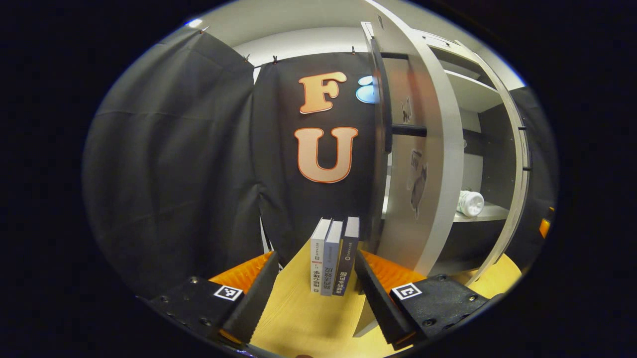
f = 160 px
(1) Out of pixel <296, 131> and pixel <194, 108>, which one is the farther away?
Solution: pixel <296, 131>
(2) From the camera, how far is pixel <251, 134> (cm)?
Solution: 78.9
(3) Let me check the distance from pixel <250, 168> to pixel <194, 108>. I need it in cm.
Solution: 46.0
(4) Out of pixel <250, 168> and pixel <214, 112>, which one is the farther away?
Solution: pixel <250, 168>
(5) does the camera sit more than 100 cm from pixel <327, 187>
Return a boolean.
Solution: False
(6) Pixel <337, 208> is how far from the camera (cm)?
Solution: 78.3
